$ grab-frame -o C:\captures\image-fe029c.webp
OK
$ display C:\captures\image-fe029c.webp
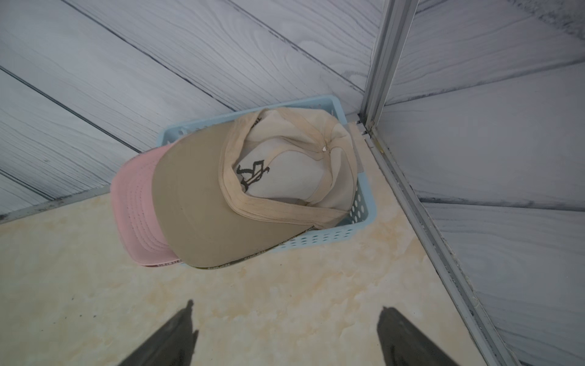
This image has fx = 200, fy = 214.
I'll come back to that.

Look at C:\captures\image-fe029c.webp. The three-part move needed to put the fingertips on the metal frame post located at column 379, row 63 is 14.4 cm right, 11.7 cm up and 32.0 cm forward.
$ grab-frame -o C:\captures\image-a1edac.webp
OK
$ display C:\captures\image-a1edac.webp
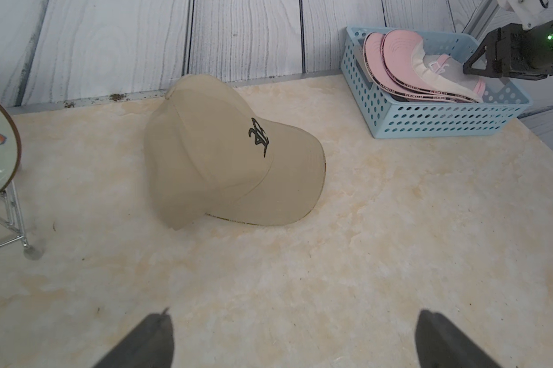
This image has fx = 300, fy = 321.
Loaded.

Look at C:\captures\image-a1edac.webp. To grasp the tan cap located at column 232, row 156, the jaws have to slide left.
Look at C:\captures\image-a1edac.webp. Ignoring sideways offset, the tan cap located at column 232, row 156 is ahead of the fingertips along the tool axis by 23.0 cm.
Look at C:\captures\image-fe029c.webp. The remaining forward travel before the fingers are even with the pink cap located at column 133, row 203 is 16.3 cm.
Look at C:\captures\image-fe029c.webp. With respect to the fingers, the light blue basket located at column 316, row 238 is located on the right.
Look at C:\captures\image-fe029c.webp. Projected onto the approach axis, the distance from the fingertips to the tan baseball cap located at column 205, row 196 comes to 16.0 cm.
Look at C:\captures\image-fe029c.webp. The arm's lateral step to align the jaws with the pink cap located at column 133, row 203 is 19.9 cm left.
